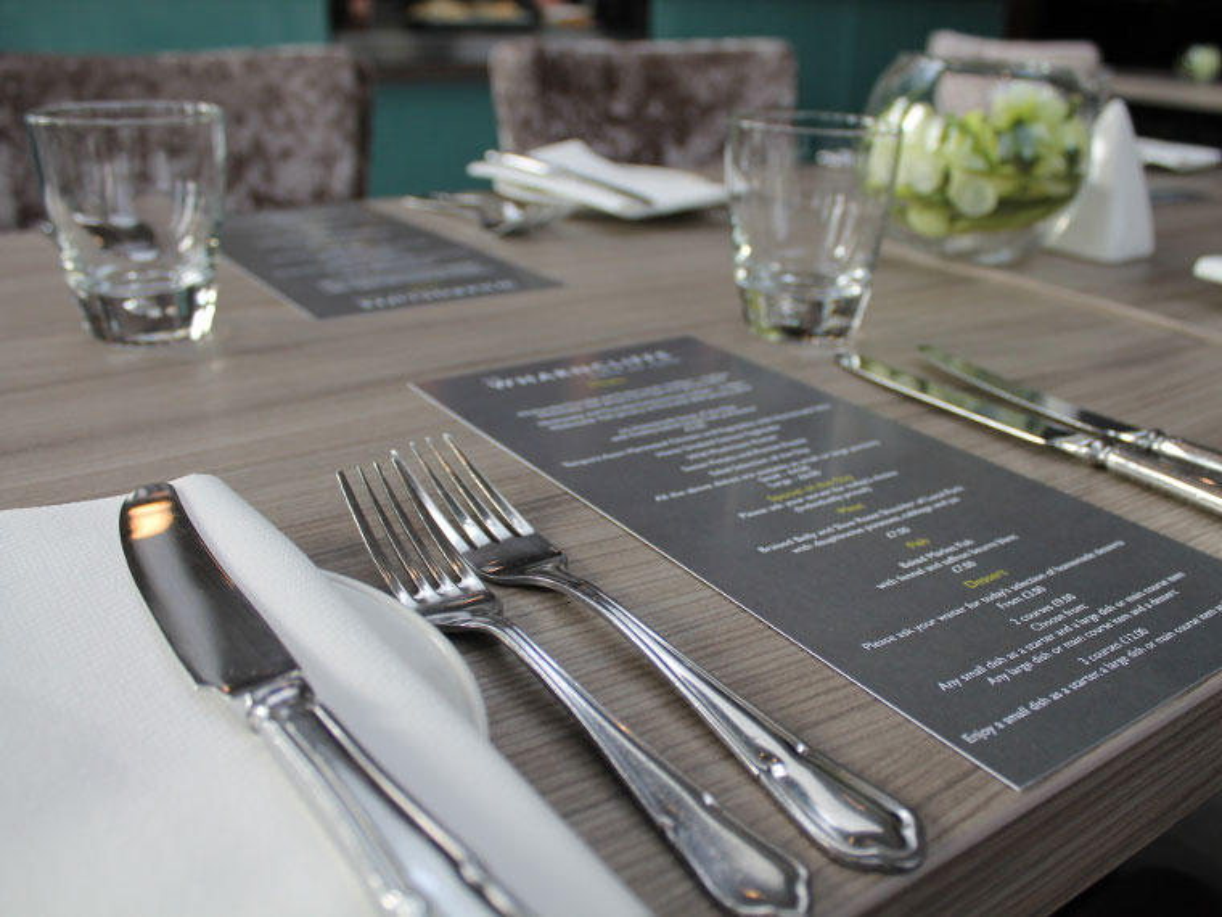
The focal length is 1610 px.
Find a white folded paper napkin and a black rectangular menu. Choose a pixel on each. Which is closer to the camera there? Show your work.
White folded paper napkin: at (605, 169), depth ~ 99.0 cm
Black rectangular menu: at (873, 544), depth ~ 50.4 cm
Compare the depths: 50.4 < 99.0
Closer to the camera: black rectangular menu
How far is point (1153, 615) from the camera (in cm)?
47.2
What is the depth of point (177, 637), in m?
0.419
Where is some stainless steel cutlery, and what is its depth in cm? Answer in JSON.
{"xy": [725, 711], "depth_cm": 41.7}
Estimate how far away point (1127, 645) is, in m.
0.456
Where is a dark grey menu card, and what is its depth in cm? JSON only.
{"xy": [362, 261], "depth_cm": 82.2}
